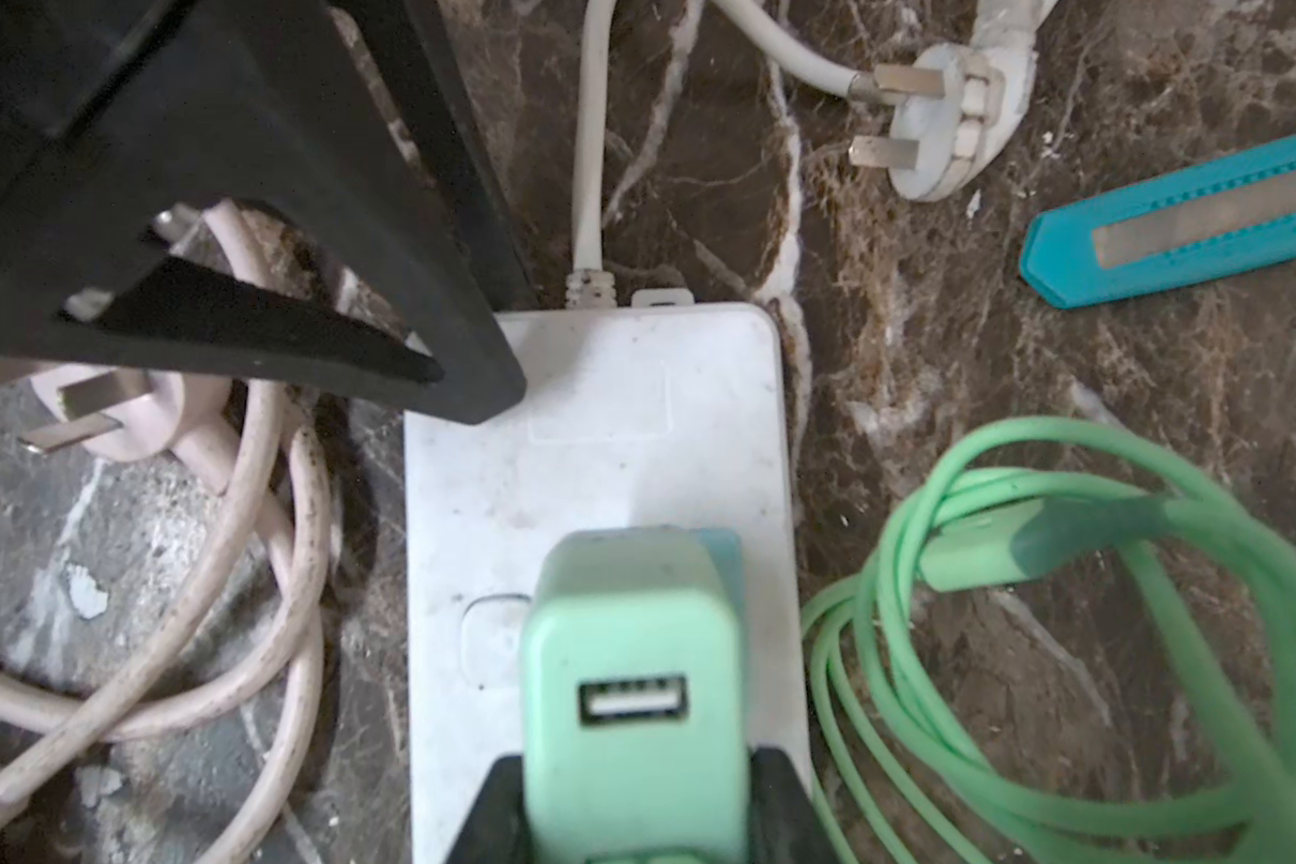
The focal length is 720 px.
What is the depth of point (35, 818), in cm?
15.8
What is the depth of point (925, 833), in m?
0.17
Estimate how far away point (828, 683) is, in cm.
17.4
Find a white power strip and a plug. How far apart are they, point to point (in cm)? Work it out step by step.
White power strip: at (645, 428), depth ~ 14.6 cm
Plug: at (959, 94), depth ~ 16.0 cm
Offset in the image plane ~ 9.8 cm
Depth offset = 16.0 - 14.6 = 1.4 cm
Straight-line distance = sqrt(offset in the image plane**2 + depth offset**2) = sqrt(9.8**2 + 1.4**2) = 9.9 cm
